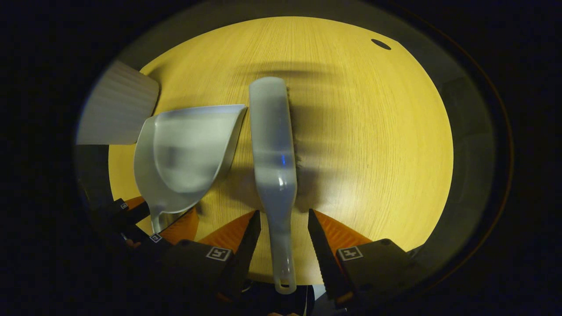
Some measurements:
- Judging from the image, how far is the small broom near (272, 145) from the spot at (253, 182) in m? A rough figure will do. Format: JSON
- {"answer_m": 0.06}
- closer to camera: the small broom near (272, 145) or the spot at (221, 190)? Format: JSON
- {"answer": "small broom near (272, 145)"}
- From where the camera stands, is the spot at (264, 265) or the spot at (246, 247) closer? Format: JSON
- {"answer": "spot at (246, 247)"}
